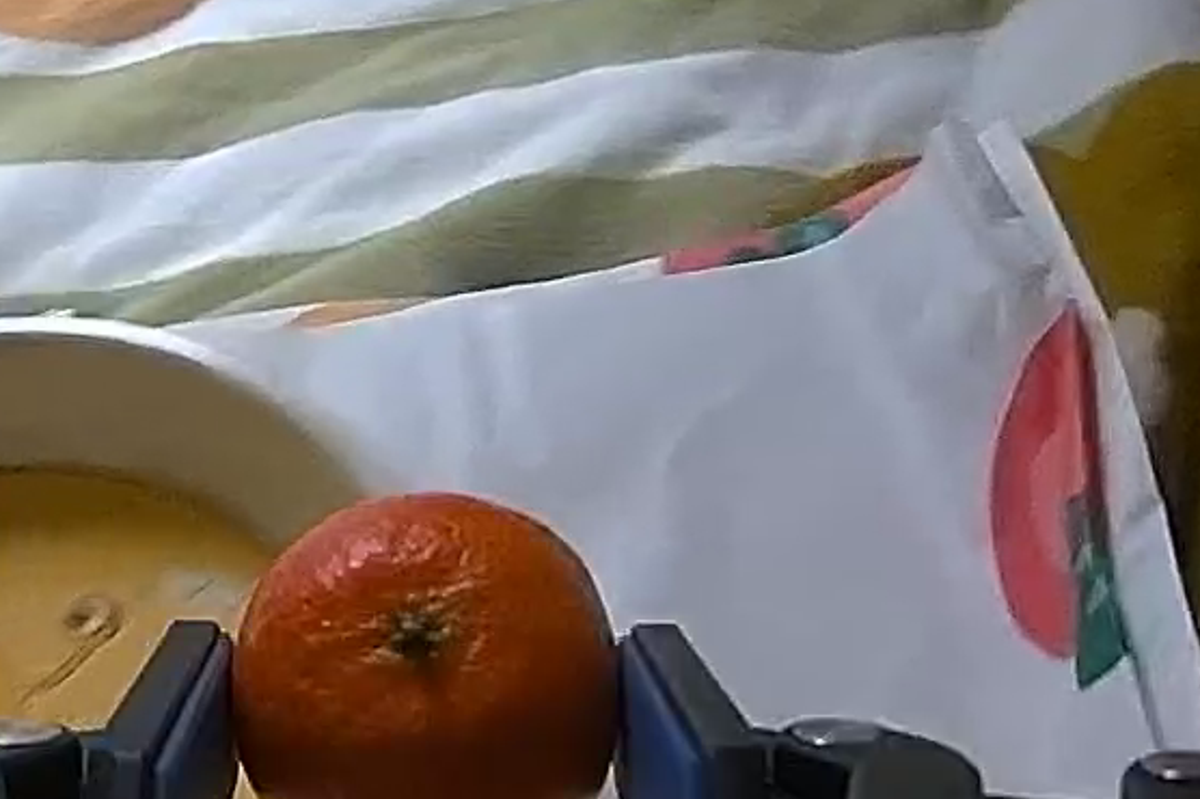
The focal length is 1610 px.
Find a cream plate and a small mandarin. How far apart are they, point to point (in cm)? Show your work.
Cream plate: pixel (48, 370), depth: about 32.4 cm
Small mandarin: pixel (426, 683), depth: about 12.3 cm
Offset across the image: about 7.7 cm
Depth offset = 32.4 - 12.3 = 20.1 cm
Distance = sqrt(offset across the image^2 + depth offset^2) = sqrt(7.7^2 + 20.1^2) = 21.5 cm
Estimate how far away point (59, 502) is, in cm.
32.6
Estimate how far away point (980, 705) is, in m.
0.27
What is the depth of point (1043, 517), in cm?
28.4
